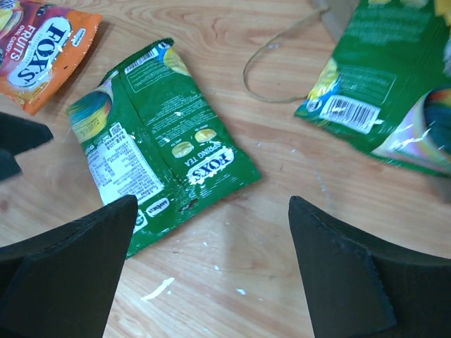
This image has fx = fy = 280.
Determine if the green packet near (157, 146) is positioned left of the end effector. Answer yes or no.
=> yes
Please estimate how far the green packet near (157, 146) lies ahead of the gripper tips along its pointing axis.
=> approximately 8.4cm
